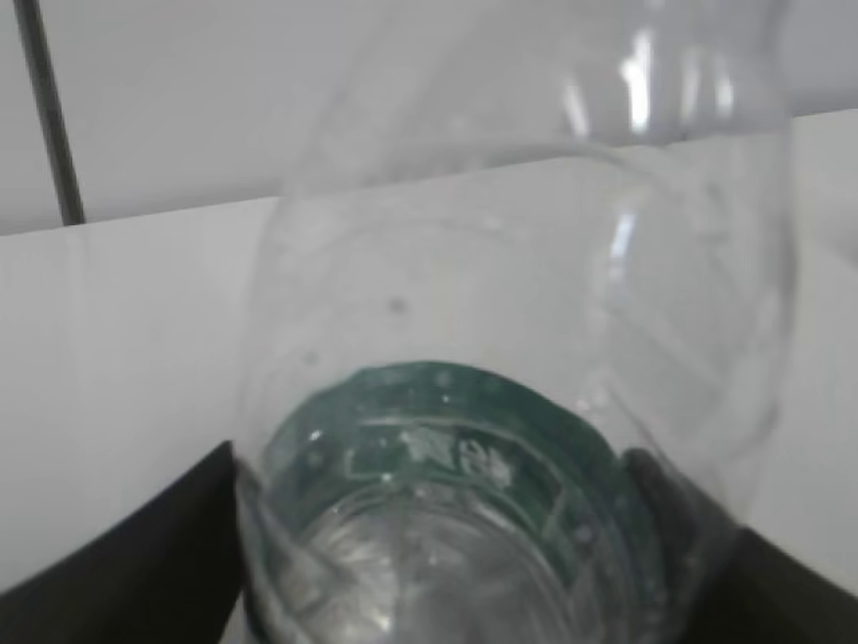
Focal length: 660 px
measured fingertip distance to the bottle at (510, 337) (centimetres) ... 14.7
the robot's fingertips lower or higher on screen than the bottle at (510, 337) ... lower
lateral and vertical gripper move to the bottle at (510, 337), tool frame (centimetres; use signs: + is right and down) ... (2.9, 3.6)
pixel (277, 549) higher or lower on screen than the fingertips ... lower
